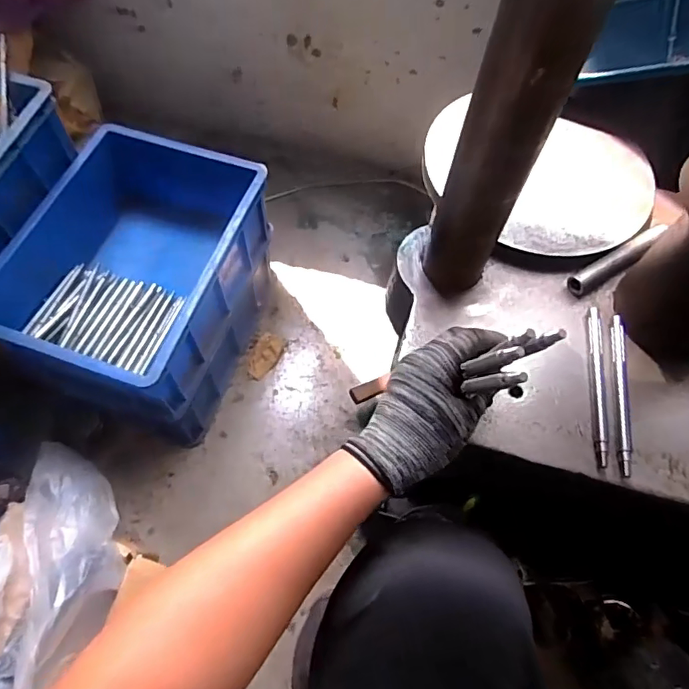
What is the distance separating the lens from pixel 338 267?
109.4 cm

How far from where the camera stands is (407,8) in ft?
2.966

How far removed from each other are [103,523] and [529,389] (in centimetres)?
58.7

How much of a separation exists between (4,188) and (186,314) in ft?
0.986

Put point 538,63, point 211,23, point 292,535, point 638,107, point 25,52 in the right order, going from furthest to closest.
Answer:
point 211,23, point 25,52, point 638,107, point 292,535, point 538,63

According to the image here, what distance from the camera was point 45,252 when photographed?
2.613 ft

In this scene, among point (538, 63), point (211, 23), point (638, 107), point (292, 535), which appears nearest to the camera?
point (538, 63)

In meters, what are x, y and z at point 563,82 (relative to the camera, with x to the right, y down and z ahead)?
(0.143, -0.172, 0.342)

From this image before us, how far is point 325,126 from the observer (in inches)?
44.46

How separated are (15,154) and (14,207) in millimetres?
71

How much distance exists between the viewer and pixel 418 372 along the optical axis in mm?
407

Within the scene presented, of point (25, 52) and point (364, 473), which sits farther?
point (25, 52)

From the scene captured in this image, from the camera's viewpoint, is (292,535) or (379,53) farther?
(379,53)

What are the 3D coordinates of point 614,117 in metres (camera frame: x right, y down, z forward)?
(0.401, -0.336, 0.773)

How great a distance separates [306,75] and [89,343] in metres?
0.682

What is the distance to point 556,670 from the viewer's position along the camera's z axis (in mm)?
759

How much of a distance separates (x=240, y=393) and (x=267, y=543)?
23.41 inches

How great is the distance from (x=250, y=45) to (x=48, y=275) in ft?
1.976

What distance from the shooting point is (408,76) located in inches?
39.63

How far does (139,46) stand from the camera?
107.7cm

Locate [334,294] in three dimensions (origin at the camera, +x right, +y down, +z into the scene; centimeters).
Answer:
(-2.0, -10.2, 105.0)

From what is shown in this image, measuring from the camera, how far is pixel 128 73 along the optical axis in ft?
3.686

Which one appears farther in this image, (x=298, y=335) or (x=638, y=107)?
(x=298, y=335)
